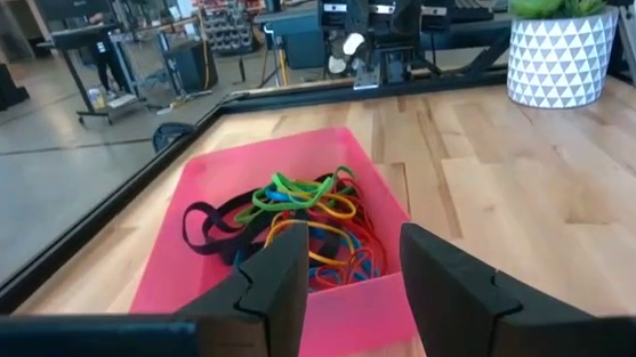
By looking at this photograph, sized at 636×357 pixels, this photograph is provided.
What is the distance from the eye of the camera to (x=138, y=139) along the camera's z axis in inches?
106.61

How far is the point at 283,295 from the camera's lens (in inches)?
2.76

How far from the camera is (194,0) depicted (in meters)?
3.691

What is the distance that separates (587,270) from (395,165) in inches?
9.26

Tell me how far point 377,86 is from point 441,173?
291mm

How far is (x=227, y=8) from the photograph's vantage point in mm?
3689

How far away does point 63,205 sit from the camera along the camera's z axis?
6.857ft

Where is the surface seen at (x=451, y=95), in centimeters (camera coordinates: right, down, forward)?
(23.8, -14.8, 65.2)

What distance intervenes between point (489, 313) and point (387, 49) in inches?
25.97

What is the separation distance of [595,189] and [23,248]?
2276 mm

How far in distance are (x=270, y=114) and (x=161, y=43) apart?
11.015ft

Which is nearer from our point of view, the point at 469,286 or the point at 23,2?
the point at 469,286

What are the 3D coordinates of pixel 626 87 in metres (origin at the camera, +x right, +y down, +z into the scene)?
(0.486, -0.144, 0.569)

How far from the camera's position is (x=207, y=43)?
3.584 meters

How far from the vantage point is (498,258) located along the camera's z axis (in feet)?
1.064

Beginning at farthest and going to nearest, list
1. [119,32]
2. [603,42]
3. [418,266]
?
[119,32]
[603,42]
[418,266]

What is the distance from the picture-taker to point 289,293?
7.5 centimetres

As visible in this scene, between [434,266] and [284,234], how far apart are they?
3.7 centimetres

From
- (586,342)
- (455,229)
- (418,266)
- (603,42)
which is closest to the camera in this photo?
(586,342)

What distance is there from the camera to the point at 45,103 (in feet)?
12.760

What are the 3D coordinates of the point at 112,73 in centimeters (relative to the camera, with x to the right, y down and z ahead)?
(-195.7, -100.1, 350.7)

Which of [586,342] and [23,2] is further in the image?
[23,2]
